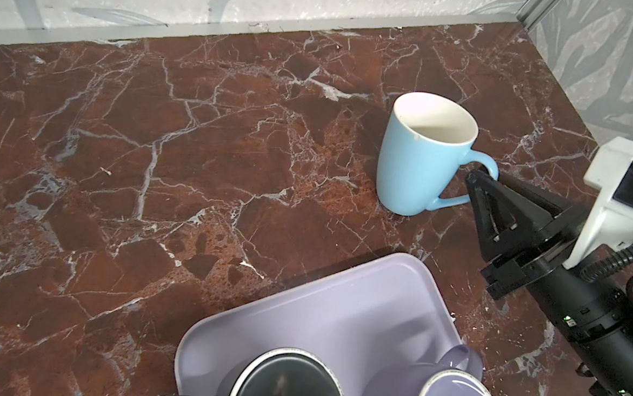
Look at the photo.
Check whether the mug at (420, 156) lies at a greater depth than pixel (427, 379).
Yep
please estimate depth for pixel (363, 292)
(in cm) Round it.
38 cm
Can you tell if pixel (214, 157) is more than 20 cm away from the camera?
Yep
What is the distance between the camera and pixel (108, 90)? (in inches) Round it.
15 in
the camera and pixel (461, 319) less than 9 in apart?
Nope
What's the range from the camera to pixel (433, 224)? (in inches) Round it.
18 in
